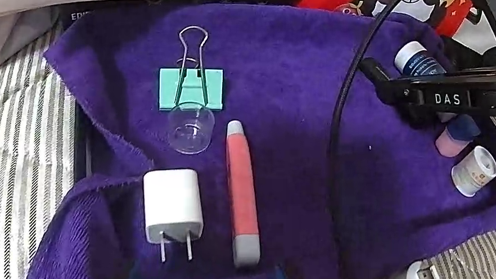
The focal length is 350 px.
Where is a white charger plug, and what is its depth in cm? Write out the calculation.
Pixel: (171, 197)
Edges: (145, 217), (202, 213)
Apparent size = √((202 − 145)² + (217 − 213)²) = 57 px
Real size ≈ 2.7 cm
Distance from the camera = focal length × real size ÷ apparent size = 350 × 2.7 ÷ 57 = 16.6 cm
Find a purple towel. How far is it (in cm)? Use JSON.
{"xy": [284, 60], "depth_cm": 26.5}
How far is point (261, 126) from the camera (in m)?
0.225
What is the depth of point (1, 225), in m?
0.175
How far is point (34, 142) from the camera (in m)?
0.208
